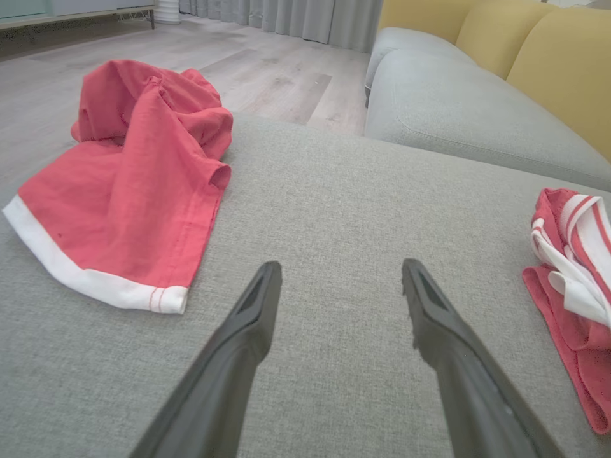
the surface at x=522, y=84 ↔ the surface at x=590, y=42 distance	36 cm
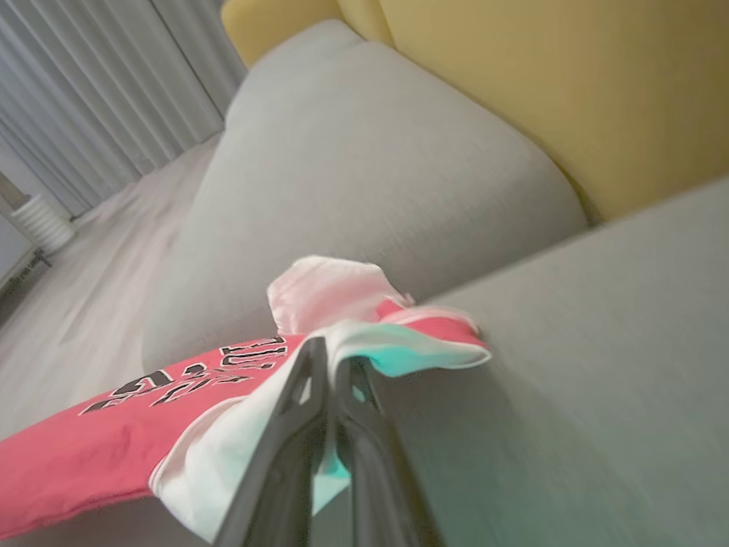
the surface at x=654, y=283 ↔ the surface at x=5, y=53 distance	415 cm
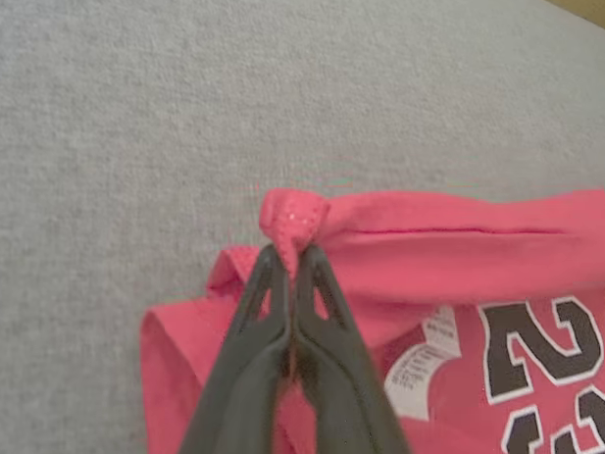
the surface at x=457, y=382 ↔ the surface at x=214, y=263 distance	11 cm
